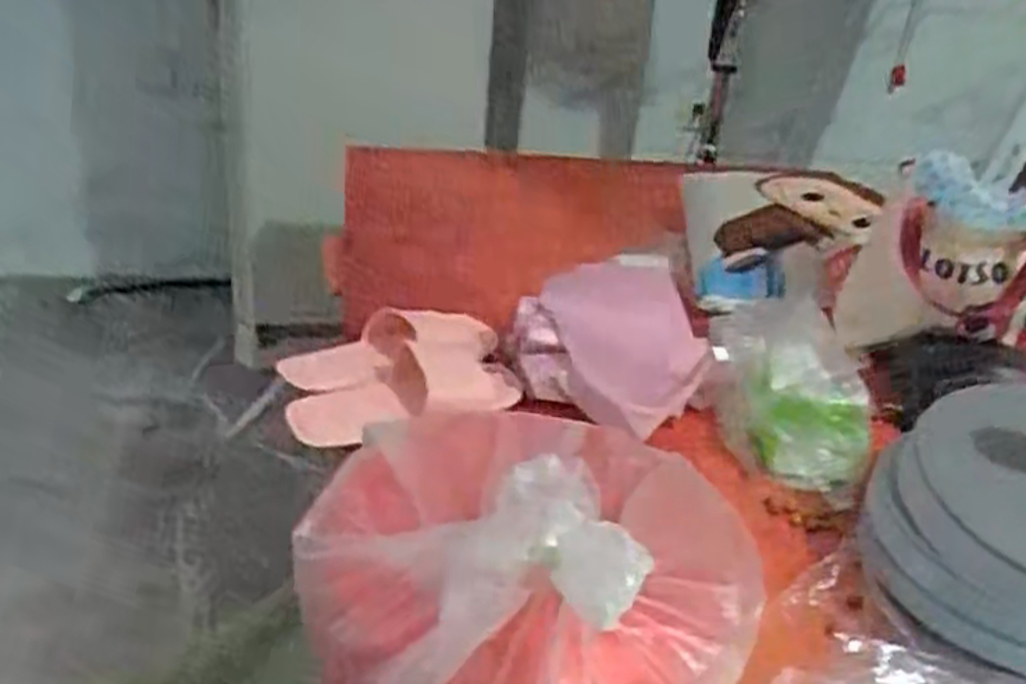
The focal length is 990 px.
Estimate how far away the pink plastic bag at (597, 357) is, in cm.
107.4
